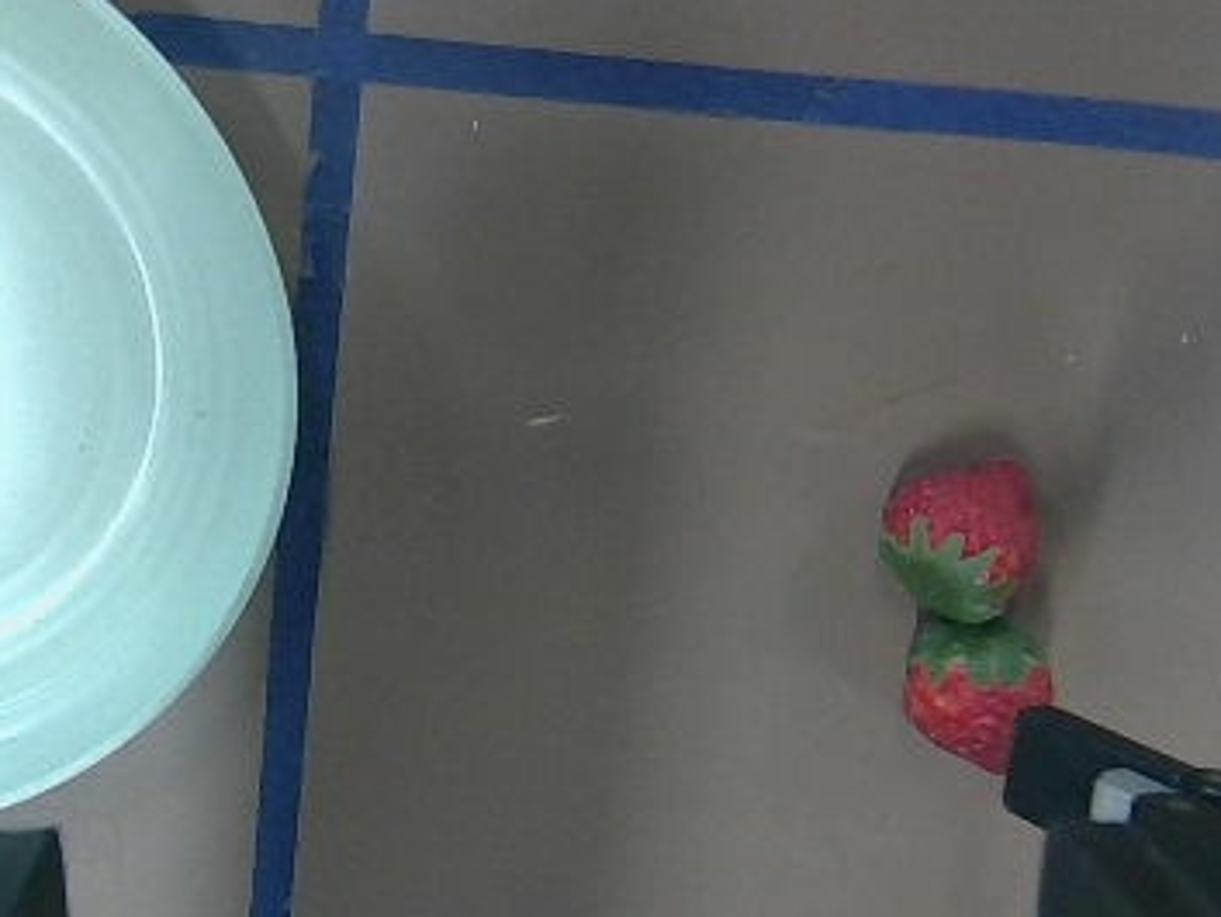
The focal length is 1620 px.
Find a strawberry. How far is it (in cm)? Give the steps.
Location: (963, 534)
Opposite edges: (880, 541), (1035, 541)
Span in pixels = 1035 - 880 = 155 px
Real span ≈ 3.2 cm
Depth = focal length * real span / span in pixels = 1620 * 3.2 / 155 = 33.4 cm
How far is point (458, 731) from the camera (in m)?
0.376
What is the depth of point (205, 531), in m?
0.339
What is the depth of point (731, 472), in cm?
35.8
